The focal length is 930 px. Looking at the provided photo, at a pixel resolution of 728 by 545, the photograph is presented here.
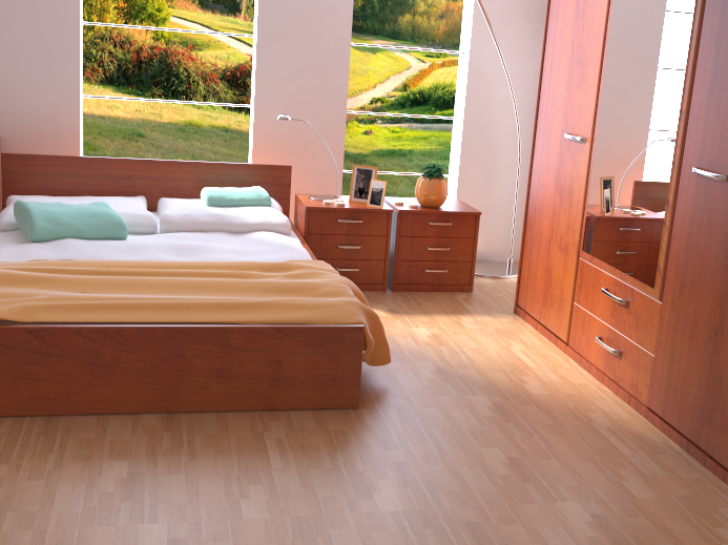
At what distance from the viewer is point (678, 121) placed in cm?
308

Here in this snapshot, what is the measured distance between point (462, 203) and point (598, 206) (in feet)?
4.55

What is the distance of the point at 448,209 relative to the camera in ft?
15.6

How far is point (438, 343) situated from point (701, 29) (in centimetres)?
167

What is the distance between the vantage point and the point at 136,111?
22.8 feet

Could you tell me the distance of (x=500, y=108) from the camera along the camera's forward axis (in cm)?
536

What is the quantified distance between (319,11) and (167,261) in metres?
2.02

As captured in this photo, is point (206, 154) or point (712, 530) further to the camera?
point (206, 154)

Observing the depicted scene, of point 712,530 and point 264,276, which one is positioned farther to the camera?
point 264,276

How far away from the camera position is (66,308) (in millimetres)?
3038

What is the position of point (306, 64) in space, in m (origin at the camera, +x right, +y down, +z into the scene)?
(-0.31, -1.13, 5.07)

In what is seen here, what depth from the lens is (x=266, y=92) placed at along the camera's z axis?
16.6 feet

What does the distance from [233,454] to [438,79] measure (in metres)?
4.83

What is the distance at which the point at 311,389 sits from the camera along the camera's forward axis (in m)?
3.15

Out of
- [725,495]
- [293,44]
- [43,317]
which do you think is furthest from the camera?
[293,44]

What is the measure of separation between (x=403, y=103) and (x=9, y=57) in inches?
125

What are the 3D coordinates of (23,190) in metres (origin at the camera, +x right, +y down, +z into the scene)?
(-1.69, -0.41, 4.70)

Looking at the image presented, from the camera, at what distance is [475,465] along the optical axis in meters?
2.82

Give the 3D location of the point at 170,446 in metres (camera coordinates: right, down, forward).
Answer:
(-0.58, 0.52, 2.83)

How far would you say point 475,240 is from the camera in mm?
4775

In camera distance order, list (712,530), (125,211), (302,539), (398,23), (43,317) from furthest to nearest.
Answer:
1. (398,23)
2. (125,211)
3. (43,317)
4. (712,530)
5. (302,539)

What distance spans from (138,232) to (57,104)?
1.04m

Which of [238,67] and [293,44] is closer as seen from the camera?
[293,44]
